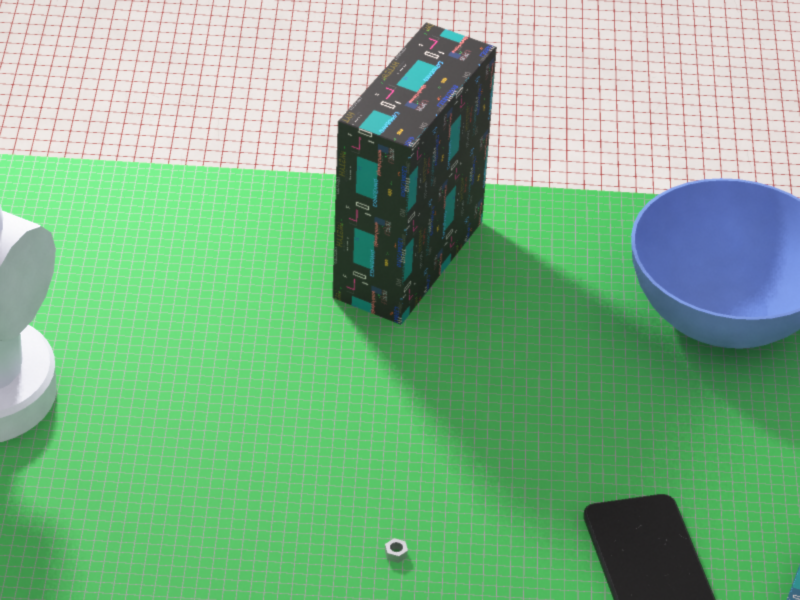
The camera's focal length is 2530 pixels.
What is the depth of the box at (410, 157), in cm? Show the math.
True span ≈ 25.2 cm
Endpoints: (397, 323), (422, 26)
Span in the image = √((422 - 397)² + (323 - 26)²) = 298 px
Depth = focal length · true span / span in the image = 2530 · 25.2 / 298 = 213.9 cm
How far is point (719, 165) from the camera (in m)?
3.472
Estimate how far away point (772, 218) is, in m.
2.206
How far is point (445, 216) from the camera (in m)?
2.162
